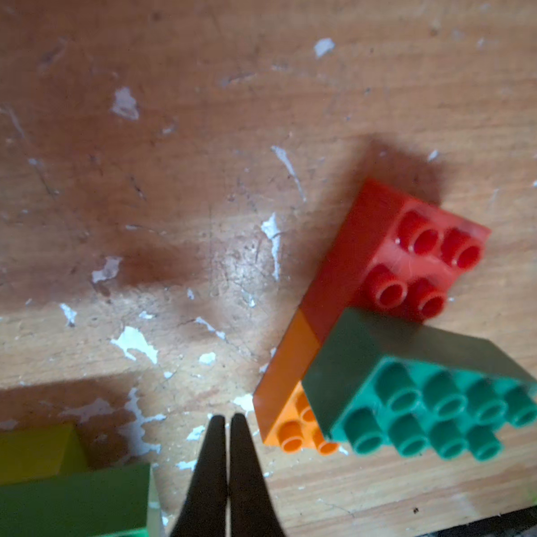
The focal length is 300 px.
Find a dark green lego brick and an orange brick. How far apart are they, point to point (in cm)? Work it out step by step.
Dark green lego brick: at (406, 385), depth ≈ 7.4 cm
Orange brick: at (289, 429), depth ≈ 11.1 cm
Difference across the image ≈ 3.6 cm
Depth difference = 11.1 - 7.4 = 3.7 cm
Straight-line distance = √(difference across the image² + depth difference²) = √(3.6² + 3.7²) = 5.2 cm
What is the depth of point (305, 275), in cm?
10.5
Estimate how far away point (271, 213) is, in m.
0.09
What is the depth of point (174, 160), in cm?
8.0
